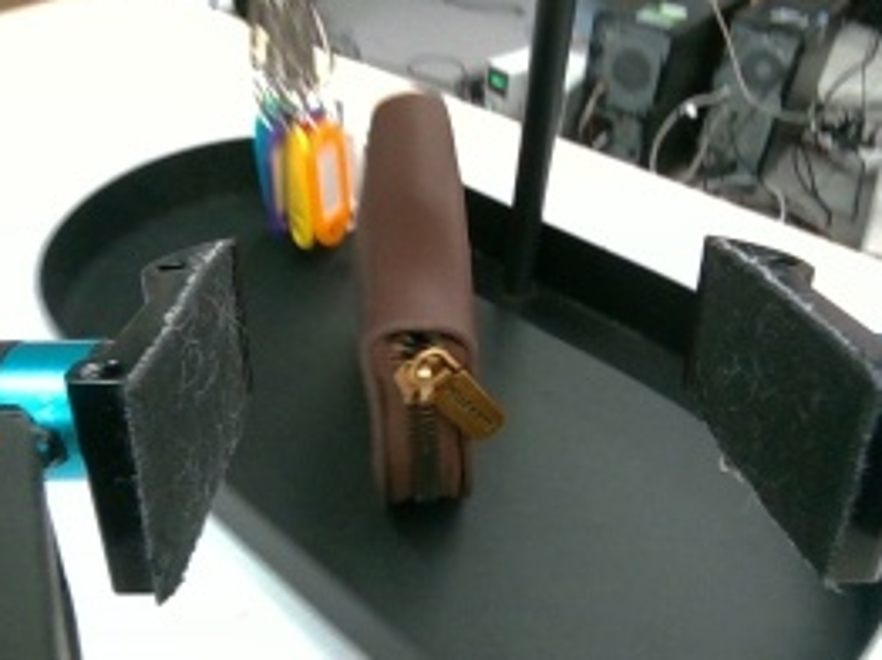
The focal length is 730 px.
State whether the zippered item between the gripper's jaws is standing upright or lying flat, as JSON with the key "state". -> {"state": "upright"}
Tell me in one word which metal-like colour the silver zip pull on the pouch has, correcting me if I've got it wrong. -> Gold
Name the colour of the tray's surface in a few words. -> Black or very dark
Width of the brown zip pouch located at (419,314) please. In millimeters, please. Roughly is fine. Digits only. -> 25
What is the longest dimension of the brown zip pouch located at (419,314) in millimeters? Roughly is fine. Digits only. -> 114
